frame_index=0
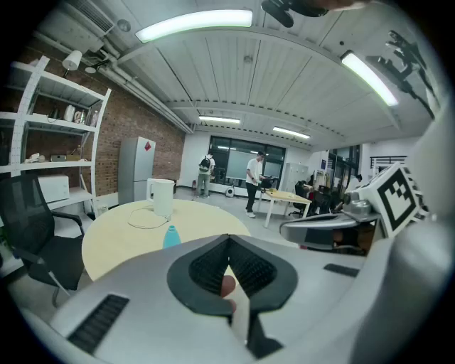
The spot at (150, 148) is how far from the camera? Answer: The depth is 2.01 metres.
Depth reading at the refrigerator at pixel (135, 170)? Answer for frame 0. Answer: It's 1.71 metres away.
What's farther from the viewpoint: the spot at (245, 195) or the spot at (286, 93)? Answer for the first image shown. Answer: The spot at (245, 195) is further.
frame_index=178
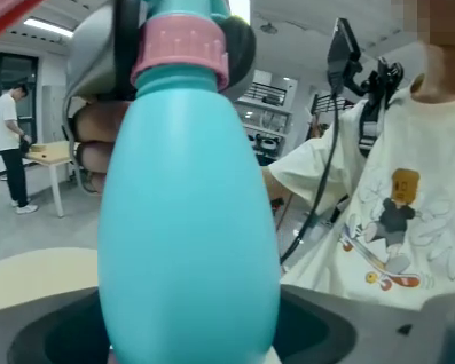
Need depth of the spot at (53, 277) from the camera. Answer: The depth is 0.36 metres.
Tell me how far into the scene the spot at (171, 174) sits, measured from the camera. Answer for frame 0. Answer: The camera is 4.14 metres from the spot at (171, 174).
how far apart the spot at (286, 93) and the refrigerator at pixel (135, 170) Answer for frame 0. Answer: Approximately 3.47 metres.
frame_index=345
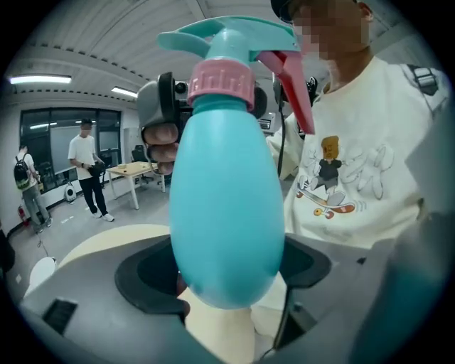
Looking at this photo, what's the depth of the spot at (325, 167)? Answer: About 0.19 metres from the camera.
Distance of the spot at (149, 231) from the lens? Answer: Around 0.57 metres.
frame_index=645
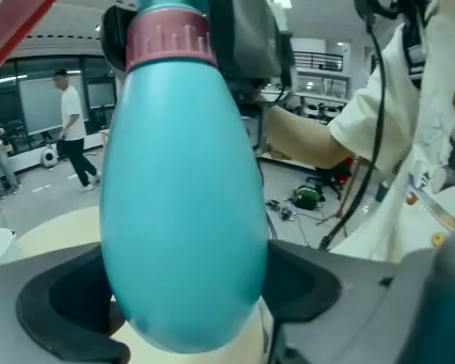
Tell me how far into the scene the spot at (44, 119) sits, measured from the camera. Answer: The spot at (44, 119) sits about 2.08 metres away.
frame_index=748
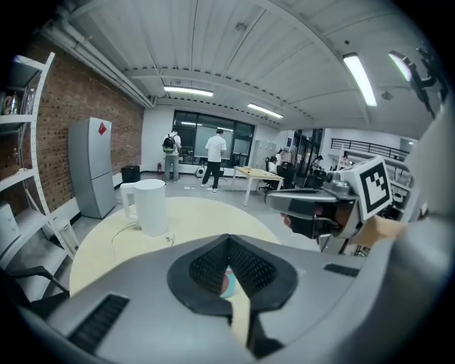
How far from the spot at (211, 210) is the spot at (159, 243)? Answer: About 0.42 metres.
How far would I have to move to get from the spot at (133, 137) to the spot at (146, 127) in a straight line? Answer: About 0.84 metres, straight-line.
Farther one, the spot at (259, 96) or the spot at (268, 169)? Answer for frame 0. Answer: Farther: the spot at (268, 169)
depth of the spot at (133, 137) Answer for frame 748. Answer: Close to 2.85 metres.
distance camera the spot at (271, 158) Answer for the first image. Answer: I'd say 4.97 metres.
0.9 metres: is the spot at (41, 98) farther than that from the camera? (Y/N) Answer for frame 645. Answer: Y
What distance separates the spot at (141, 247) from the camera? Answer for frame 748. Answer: 0.35 metres from the camera.
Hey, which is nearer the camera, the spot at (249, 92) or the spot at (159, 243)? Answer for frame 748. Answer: The closer one is the spot at (159, 243).
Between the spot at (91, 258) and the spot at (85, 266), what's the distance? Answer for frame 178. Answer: Somewhere around 0.05 metres.
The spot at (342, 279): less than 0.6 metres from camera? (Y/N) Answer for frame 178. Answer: Y
